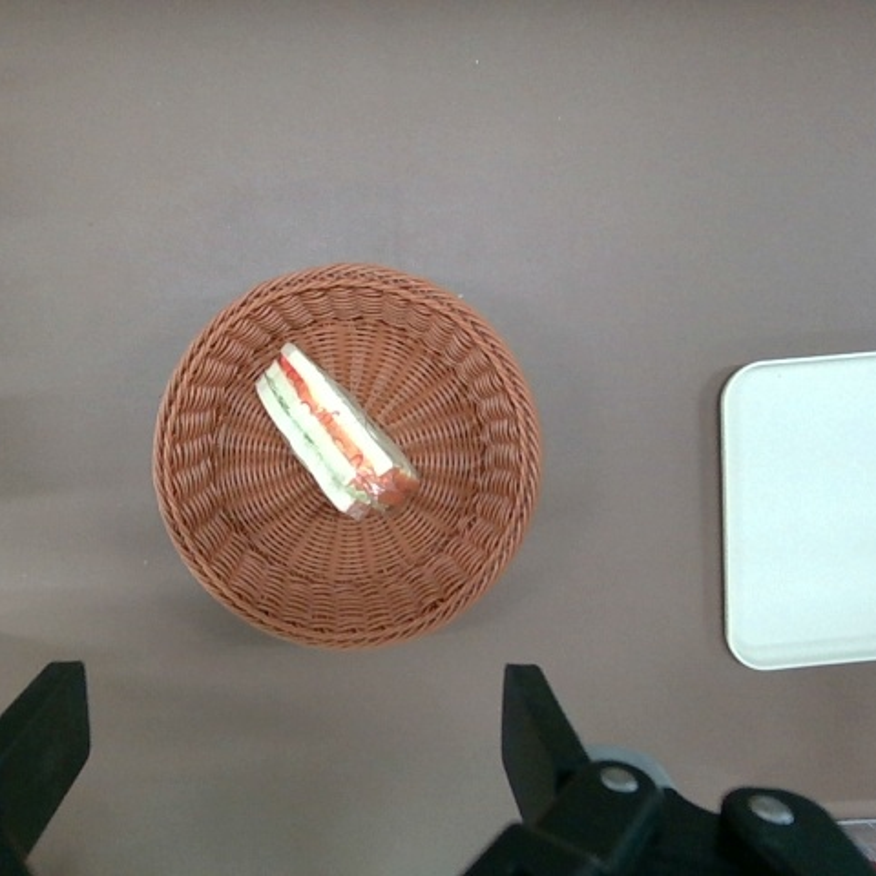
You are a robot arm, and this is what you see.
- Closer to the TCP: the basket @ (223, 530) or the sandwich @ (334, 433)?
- The sandwich
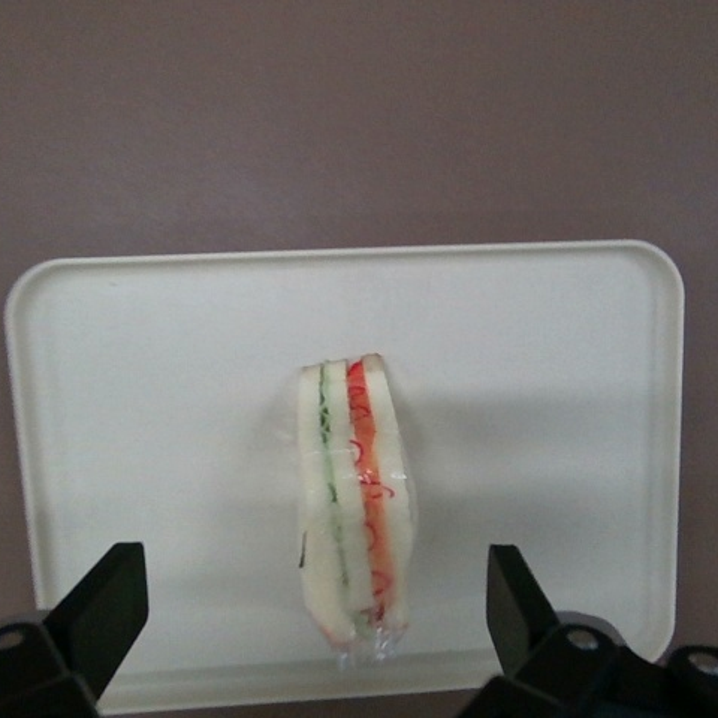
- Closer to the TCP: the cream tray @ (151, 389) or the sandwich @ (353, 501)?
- The sandwich
